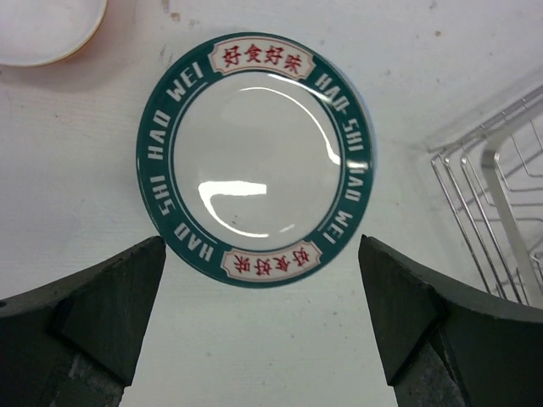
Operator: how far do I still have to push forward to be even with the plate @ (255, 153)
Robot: 14.7 centimetres ahead.
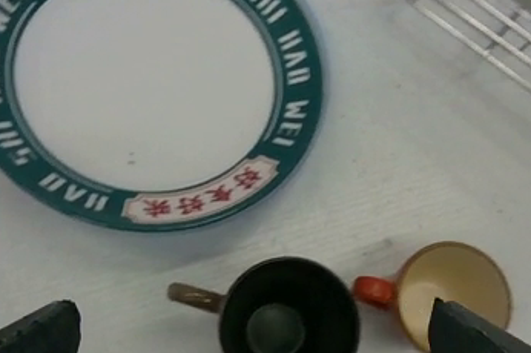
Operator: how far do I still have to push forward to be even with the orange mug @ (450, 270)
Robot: 12.6 centimetres ahead.
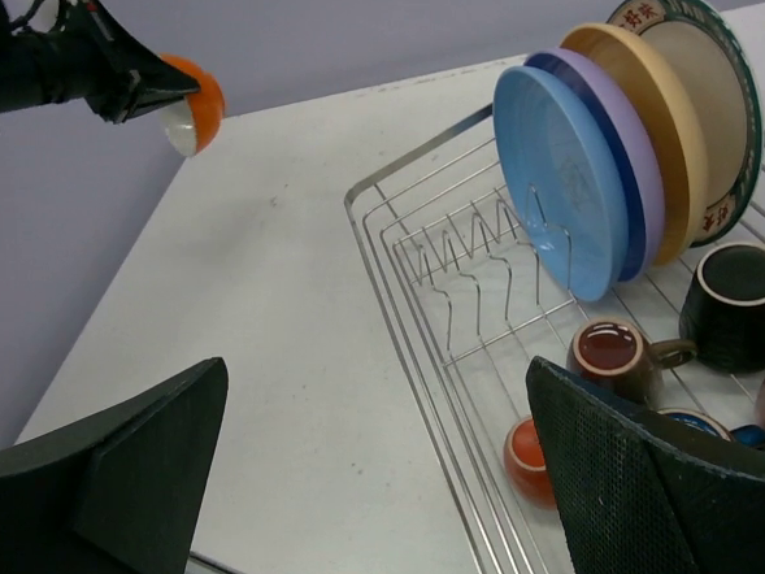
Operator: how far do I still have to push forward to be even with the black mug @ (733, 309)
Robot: 11.0 centimetres ahead.
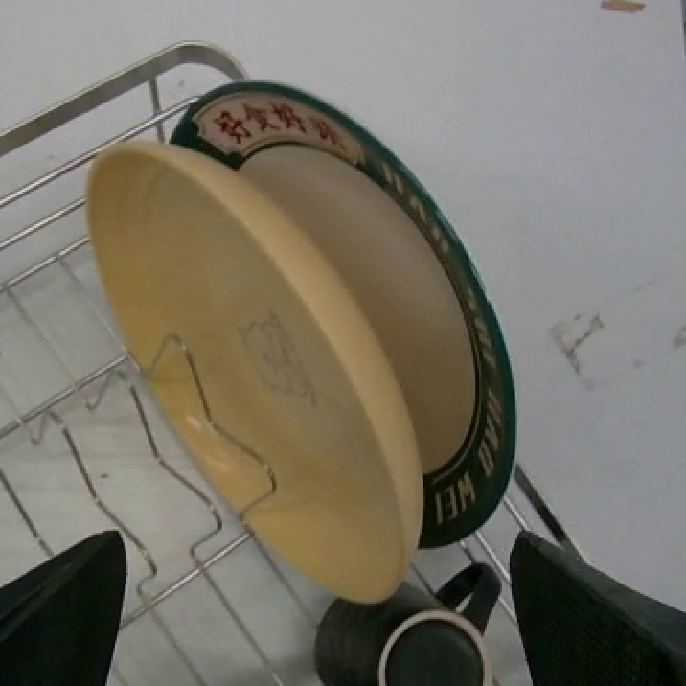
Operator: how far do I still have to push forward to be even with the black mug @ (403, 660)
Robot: 4.1 centimetres ahead.
